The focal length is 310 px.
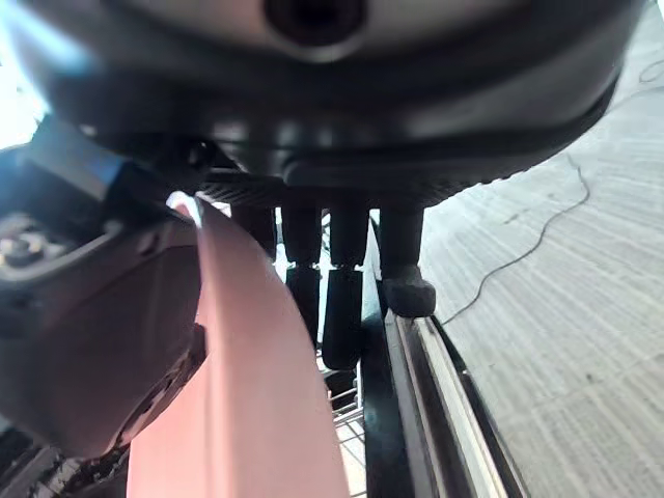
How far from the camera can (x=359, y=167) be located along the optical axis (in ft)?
0.21

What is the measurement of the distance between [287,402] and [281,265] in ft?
0.18

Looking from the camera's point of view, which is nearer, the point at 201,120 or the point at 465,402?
the point at 201,120

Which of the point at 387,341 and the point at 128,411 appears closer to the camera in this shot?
the point at 128,411

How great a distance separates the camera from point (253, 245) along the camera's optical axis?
0.09m

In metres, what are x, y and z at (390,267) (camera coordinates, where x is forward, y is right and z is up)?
(0.109, 0.021, -0.002)

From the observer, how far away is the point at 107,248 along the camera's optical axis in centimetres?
5.4

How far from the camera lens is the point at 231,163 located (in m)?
0.07

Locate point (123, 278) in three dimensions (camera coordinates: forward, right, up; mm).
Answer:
(59, -39, -3)

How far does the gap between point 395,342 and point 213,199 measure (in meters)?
0.07

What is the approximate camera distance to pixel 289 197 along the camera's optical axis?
87mm

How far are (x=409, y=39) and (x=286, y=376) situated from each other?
74 millimetres

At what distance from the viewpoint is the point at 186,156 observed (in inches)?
2.35

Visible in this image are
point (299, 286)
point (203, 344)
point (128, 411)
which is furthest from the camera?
point (299, 286)

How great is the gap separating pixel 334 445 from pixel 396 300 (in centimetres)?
4.5

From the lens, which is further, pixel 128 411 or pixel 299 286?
pixel 299 286

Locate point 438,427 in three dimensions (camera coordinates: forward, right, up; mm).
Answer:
(68, 23, -36)

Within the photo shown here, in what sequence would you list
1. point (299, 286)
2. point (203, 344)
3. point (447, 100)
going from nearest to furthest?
point (447, 100) → point (203, 344) → point (299, 286)

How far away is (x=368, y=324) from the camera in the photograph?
10.5cm

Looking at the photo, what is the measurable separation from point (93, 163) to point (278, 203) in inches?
1.79

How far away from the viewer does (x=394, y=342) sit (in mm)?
91

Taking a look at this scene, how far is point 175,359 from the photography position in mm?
81
